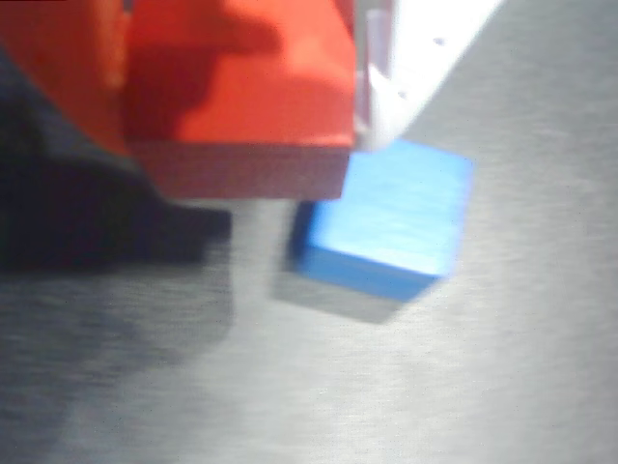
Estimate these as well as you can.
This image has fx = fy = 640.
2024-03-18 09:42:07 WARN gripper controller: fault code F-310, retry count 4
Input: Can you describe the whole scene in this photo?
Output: A red block is held up close to the camera, between an orange-red gripper finger on the left and a white one on the right. A blue block rests on a plain grey surface below, and dark shadows fall across the left side. The picture is somewhat blurry.
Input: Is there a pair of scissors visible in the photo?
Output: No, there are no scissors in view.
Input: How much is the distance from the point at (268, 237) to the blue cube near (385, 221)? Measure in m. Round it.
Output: roughly 0.04m
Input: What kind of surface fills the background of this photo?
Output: A plain grey surface
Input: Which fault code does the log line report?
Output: The log line reports fault code F-310.
